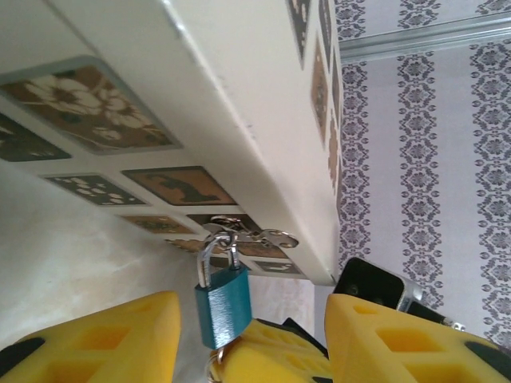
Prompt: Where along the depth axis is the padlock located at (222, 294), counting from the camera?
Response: ~0.117 meters

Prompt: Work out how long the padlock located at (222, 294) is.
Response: ~0.042 meters

